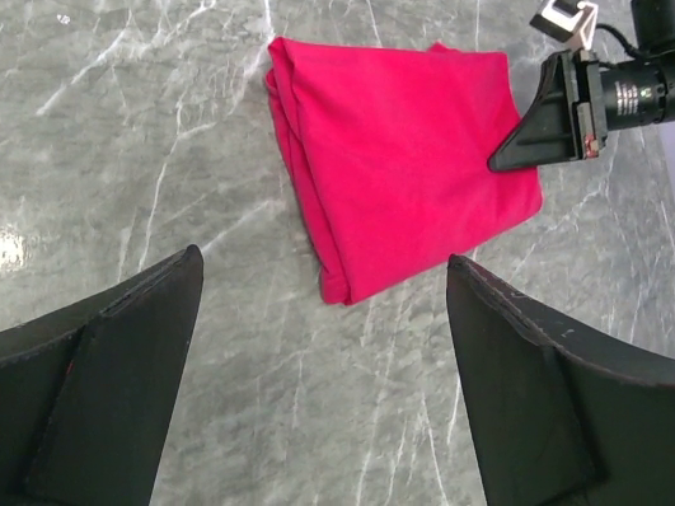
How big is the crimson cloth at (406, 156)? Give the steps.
Physical size ≈ 18.5 cm
Edge pixels: (378, 48), (435, 263)
Apparent size = √((435 − 378)² + (263 − 48)²) = 222 px
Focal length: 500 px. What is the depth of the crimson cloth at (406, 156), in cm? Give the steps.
Distance = focal length × physical size / apparent size = 500 × 18.5 / 222 = 41.7 cm
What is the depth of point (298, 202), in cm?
38.0
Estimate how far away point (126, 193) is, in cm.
31.5
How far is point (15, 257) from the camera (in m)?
0.28
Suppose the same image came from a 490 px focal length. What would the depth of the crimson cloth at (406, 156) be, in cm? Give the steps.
Distance = focal length × physical size / apparent size = 490 × 18.5 / 222 = 40.8 cm
